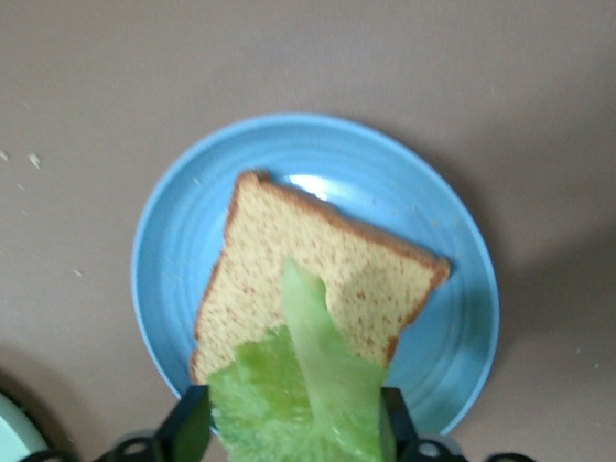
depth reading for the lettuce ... 17 cm
